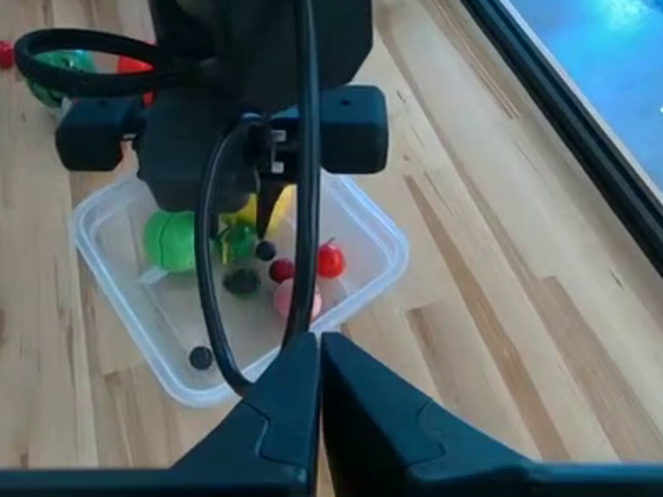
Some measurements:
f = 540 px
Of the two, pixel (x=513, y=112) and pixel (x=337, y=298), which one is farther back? Pixel (x=513, y=112).
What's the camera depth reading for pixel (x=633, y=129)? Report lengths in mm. 1567 mm.
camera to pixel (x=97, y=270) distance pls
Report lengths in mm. 388 mm.
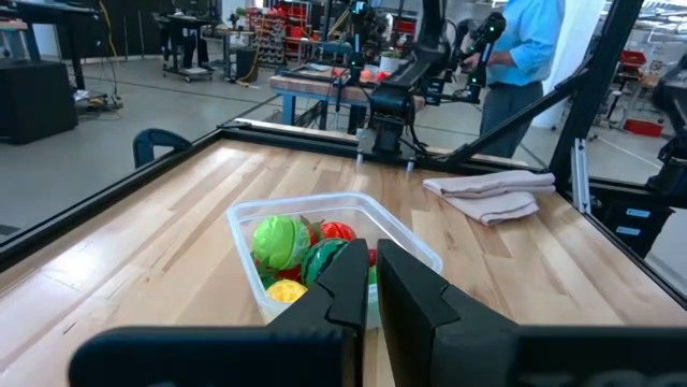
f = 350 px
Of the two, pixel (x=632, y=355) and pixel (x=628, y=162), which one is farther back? Pixel (x=628, y=162).
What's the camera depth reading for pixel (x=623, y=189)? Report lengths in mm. 719 mm.
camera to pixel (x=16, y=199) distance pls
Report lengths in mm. 2058 mm.
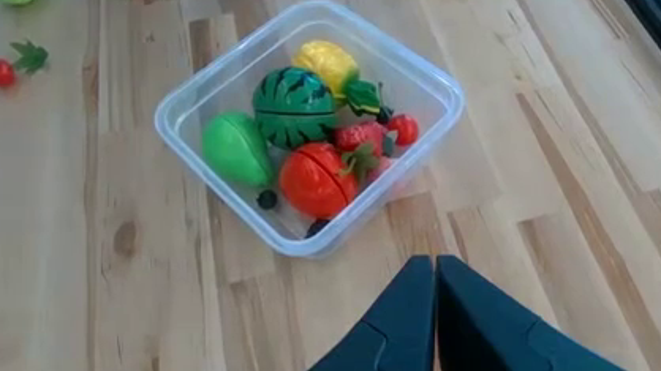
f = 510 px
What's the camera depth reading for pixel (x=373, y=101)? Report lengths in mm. 391 mm.
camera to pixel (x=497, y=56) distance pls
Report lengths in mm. 444 mm.
